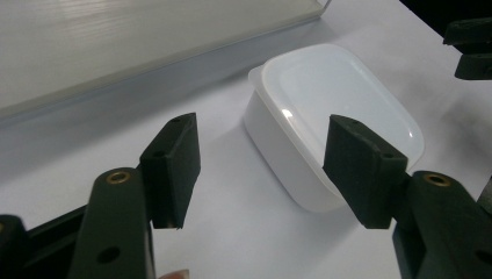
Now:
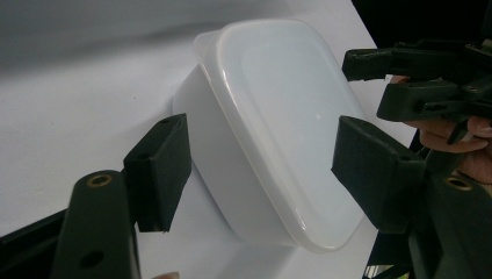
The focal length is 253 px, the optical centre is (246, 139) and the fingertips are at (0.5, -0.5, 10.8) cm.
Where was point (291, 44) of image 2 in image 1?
[322, 61]
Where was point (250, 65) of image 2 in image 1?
[287, 81]
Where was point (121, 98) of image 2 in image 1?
[212, 119]
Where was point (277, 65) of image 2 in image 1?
[310, 78]
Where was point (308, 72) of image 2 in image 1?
[338, 79]
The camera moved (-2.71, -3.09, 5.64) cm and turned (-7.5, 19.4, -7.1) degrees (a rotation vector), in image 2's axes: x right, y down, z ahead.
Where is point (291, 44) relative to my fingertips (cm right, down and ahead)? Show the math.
In image 1: (322, 61)
Lens distortion: small
With the camera's turn undone = (322, 61) rotated by (7.5, -19.4, 7.1) degrees = (247, 33)
Disparity in x = 247 - 291 = -44 px
Pixels from centre = 247 - 246 = 1 px
Depth = (focal length * move right - pixels from centre * move ahead) / disparity = (253 * (-2.71) - 1 * 5.64) / (-44) = (-685.63 - 5.64) / (-44) = -691.27 / (-44) = 15.7 cm
Right of the camera = (x - centre x) * depth / focal length = (291 - 246) * 15.7 / 253 = 2.8 cm
Down from the camera = (y - centre y) * depth / focal length = (44 - 139) * 15.7 / 253 = -5.9 cm
From the fingertips = (right, down, depth) - fingertips = (2.8, -5.9, 15.7) - (0.5, -0.5, 10.8) = (2.3, -5.4, 4.9) cm
Would the fingertips close on that exact spot? no
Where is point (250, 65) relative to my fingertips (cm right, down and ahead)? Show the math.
In image 1: (287, 81)
Lens distortion: small
With the camera's turn undone = (287, 81) rotated by (7.5, -19.4, 7.1) degrees = (210, 45)
Disparity in x = 210 - 250 = -40 px
Pixels from centre = 210 - 246 = -36 px
Depth = (focal length * move right - pixels from centre * move ahead) / disparity = (253 * (-2.71) - (-36) * 5.64) / (-40) = (-685.63 - (-203.04)) / (-40) = -482.59 / (-40) = 12.1 cm
Right of the camera = (x - centre x) * depth / focal length = (250 - 246) * 12.1 / 253 = 0.2 cm
Down from the camera = (y - centre y) * depth / focal length = (65 - 139) * 12.1 / 253 = -3.5 cm
From the fingertips = (right, down, depth) - fingertips = (0.2, -3.5, 12.1) - (0.5, -0.5, 10.8) = (-0.3, -3.0, 1.3) cm
Would the fingertips close on that exact spot? no
